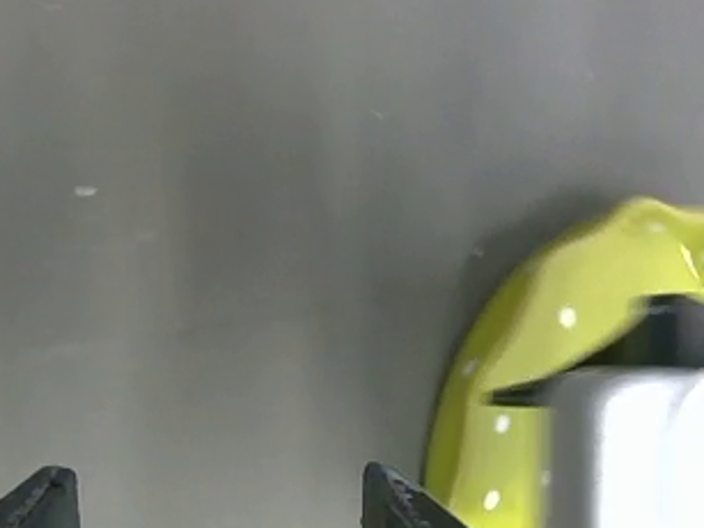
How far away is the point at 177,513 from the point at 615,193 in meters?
0.21

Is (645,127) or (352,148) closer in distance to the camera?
(352,148)

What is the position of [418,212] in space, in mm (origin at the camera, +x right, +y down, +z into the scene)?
(21, -16, 304)

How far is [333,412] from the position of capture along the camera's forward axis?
0.29m

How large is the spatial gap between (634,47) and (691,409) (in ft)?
0.83

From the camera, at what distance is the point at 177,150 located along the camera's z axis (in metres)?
0.24

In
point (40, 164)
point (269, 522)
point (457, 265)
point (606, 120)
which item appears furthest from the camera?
point (606, 120)

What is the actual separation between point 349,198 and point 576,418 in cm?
15.1

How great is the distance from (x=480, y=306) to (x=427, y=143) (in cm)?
6.4

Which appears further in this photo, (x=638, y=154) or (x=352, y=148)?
(x=638, y=154)

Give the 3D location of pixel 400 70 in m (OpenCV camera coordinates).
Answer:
(0.014, -0.059, 0.291)

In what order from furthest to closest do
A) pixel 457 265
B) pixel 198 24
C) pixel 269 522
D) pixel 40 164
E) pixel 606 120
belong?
pixel 606 120
pixel 457 265
pixel 269 522
pixel 198 24
pixel 40 164

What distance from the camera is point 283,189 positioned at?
26.8 centimetres

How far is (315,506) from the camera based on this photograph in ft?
0.95

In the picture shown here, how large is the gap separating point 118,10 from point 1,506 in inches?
5.91

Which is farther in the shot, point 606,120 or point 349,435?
point 606,120

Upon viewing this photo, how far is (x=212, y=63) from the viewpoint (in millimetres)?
248

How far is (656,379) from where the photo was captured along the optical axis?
0.14 m

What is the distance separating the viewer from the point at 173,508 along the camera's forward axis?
0.26 m

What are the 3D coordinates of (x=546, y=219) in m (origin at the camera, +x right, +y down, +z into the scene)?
(0.070, -0.015, 0.346)

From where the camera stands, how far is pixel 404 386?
0.31 meters

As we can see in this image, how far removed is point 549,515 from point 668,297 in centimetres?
7.2

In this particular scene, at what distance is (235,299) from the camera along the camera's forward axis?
0.857ft
